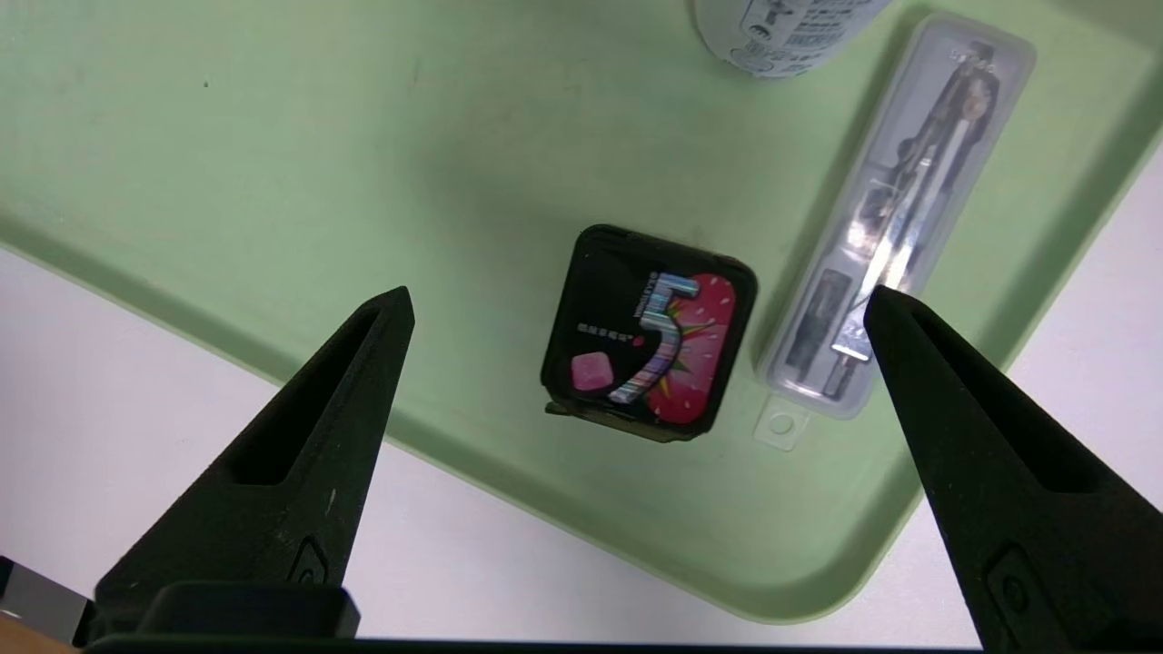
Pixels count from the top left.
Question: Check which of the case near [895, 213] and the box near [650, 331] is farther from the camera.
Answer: the case

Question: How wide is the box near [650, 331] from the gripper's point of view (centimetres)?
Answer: 4.1 centimetres

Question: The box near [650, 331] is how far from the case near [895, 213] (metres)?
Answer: 0.105 metres

